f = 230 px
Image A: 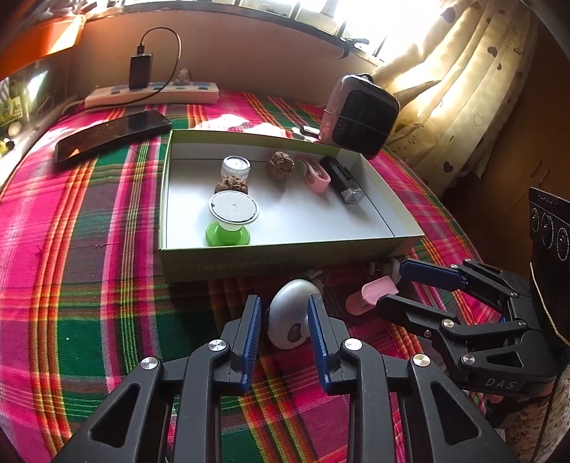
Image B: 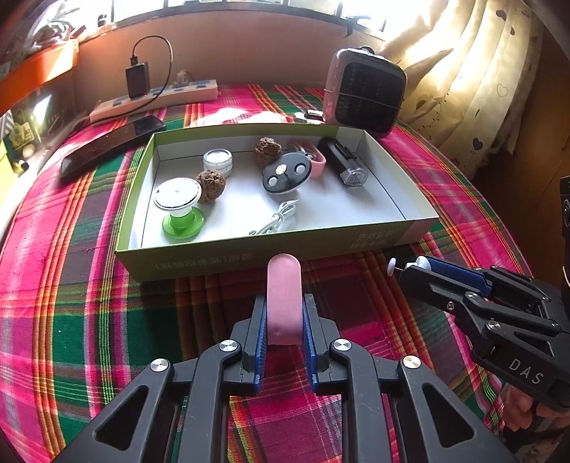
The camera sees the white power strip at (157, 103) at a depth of 0.311 m.
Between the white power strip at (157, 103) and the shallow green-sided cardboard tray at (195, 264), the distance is 0.355 m.
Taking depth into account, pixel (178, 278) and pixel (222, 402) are 0.100 m apart.
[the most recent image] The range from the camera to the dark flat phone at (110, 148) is 0.207 m.
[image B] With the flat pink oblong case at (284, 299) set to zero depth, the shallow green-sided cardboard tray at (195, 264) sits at 0.020 m.
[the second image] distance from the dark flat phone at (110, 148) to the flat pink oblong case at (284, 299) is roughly 0.276 m
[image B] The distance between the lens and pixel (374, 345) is 0.127 m.
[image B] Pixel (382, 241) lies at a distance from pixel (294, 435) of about 0.148 m.
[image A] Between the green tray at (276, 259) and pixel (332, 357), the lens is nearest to pixel (332, 357).
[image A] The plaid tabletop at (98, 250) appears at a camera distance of 0.124 m.
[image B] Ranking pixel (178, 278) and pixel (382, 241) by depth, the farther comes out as pixel (382, 241).
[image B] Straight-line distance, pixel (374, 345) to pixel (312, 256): 0.076 m.
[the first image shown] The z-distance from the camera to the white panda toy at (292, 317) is 0.119 m.
